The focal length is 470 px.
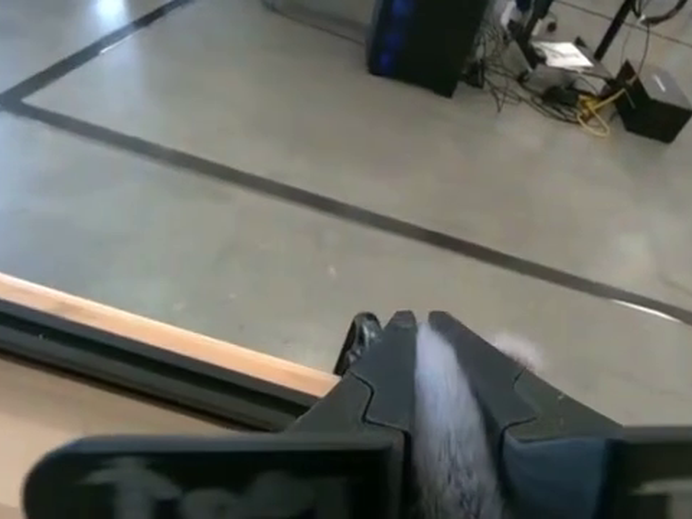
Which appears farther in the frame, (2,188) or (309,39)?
(309,39)

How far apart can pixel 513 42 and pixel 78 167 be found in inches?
100.76

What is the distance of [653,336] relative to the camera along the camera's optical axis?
148.5cm

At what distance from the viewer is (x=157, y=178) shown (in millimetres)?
1557

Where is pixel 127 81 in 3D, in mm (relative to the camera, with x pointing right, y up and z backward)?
(-841, 691, -1875)

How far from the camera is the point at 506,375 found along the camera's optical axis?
2.83 inches

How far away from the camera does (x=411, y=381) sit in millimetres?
72

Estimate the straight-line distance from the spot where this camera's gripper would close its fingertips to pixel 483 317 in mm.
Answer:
1380

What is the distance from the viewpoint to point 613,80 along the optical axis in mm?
2568

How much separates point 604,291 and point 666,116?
1.425 meters

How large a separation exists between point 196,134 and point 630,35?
10.666 feet

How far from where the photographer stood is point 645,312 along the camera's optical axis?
61.12 inches

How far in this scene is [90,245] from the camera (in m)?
1.343

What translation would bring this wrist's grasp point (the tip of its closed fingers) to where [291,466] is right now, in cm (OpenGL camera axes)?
(-2.4, 0.2, 7.4)

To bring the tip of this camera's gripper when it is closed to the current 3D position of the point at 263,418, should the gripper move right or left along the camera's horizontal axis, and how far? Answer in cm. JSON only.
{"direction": "left", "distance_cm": 5.7}

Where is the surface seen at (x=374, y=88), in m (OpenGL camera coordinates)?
(0.137, 0.809, -2.205)

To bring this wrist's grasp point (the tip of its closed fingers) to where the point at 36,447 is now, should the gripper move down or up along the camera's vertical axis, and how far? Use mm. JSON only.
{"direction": "down", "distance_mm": 61}

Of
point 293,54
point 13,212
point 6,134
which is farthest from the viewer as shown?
point 293,54

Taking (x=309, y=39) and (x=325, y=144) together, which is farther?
(x=309, y=39)

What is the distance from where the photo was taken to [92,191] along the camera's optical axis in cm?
147.5

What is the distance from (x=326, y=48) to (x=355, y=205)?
1151mm

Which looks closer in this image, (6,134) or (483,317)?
(483,317)

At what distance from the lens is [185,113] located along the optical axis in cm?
181.3

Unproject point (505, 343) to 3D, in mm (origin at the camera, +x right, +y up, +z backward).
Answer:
(477, -251, -1366)

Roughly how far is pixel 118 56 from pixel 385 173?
1201mm

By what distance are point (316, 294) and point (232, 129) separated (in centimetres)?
81.1

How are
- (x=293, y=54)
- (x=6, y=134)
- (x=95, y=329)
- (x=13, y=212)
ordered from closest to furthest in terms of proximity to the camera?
(x=95, y=329) → (x=13, y=212) → (x=6, y=134) → (x=293, y=54)
